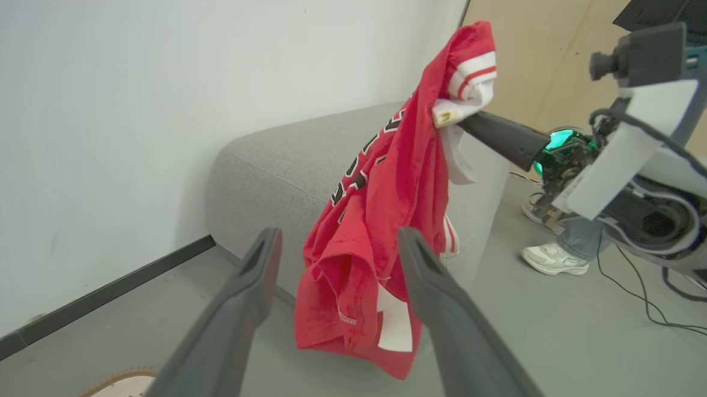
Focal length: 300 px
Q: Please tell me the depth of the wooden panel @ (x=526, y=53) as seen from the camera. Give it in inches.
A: 59.9 in or so.
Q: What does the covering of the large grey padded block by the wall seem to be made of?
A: woven fabric
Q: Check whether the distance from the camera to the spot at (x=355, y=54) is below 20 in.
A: Nope
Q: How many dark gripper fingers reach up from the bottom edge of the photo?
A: two fingers
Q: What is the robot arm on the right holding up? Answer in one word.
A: clothing
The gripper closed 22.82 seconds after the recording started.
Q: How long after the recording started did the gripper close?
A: 22.82 seconds
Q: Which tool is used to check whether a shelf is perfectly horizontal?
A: a spirit level
